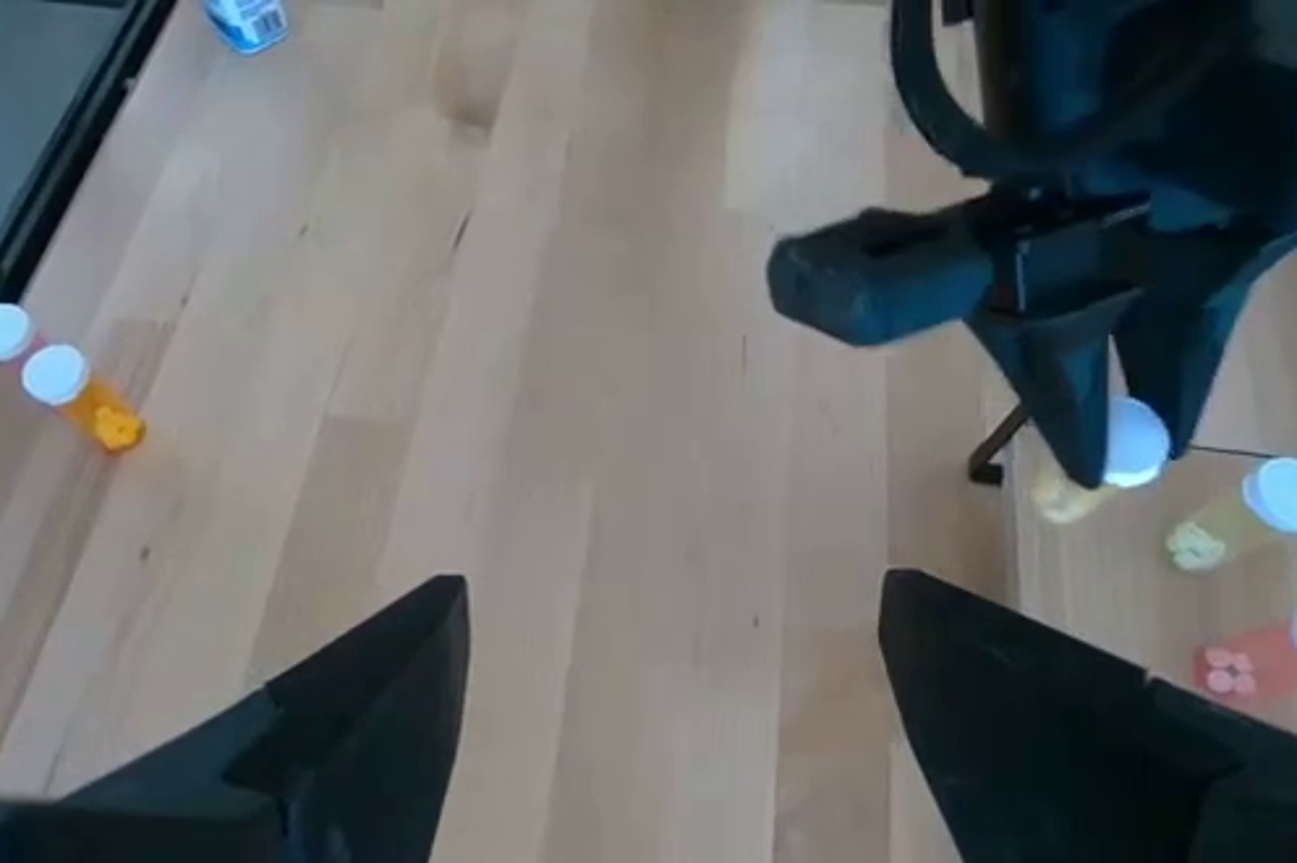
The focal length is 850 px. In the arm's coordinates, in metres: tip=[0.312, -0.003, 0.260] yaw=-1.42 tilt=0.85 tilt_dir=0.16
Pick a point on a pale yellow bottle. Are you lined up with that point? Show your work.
Pale yellow bottle: at (1282, 500)
Going straight down, the gripper lands at: (632, 822)
Gap right in the image ≈ 0.227 m
Gap up in the image ≈ 0.094 m
Image right, in the arm's axes = (cos(yaw), sin(yaw)) = (cos(-1.42), sin(-1.42)) = (0.150, -0.989)
Image up, in the arm's axes = (-sin(yaw), cos(yaw)) = (0.989, 0.150)
Move = gap right · image right + gap up · image up = 0.227 · (0.150, -0.989) + 0.094 · (0.989, 0.150) = (0.127, -0.210) m
Goal = tip + move = (0.312, -0.003) + (0.127, -0.210) = (0.439, -0.213) m
Length of the move = √(0.127² + (-0.210)²) = 0.245 m
Lined up (within 0.02 m)? 0.245 ≥ 0.02, so no
